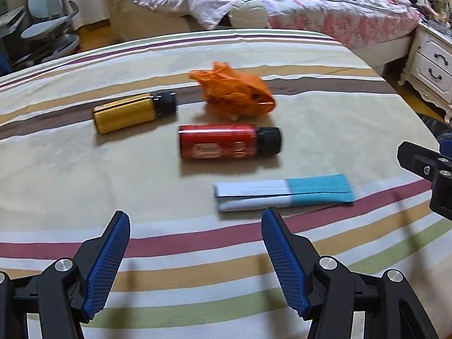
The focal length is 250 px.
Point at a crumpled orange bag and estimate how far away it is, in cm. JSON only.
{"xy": [236, 90], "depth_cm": 17.8}
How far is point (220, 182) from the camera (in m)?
0.16
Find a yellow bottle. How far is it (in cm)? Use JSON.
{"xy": [133, 112], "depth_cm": 19.5}
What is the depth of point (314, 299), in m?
0.06
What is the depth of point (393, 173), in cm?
15.4
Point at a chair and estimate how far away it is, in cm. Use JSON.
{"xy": [50, 14], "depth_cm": 177.8}
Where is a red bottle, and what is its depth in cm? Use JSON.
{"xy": [228, 141], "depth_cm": 16.0}
